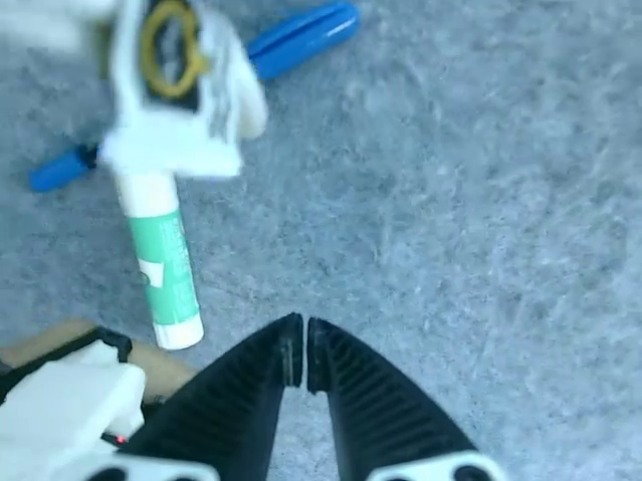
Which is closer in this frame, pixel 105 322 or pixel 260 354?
pixel 260 354

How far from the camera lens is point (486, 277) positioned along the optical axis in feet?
0.631

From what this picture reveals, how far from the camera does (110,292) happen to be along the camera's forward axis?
0.207 m

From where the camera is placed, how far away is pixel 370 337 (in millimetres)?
208

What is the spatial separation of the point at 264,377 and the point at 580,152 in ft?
0.475

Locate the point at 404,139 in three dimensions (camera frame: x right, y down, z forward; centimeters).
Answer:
(3.2, -3.9, 17.2)

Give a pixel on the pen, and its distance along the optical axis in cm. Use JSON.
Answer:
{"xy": [302, 33], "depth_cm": 16.1}

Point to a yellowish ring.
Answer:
[176, 80]

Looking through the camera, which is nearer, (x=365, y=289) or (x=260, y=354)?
(x=260, y=354)

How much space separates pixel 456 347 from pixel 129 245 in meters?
0.153

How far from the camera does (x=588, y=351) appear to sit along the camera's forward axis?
0.668 ft

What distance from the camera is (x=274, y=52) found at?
163mm

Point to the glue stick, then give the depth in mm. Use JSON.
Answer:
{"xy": [162, 271], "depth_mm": 196}

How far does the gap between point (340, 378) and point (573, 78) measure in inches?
5.35

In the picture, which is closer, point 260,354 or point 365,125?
point 260,354

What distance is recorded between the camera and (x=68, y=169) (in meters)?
0.184

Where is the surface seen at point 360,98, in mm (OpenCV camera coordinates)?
(15, -52, 167)

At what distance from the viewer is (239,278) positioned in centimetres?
20.0

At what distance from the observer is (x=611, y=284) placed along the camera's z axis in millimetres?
190

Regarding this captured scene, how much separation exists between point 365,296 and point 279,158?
71mm
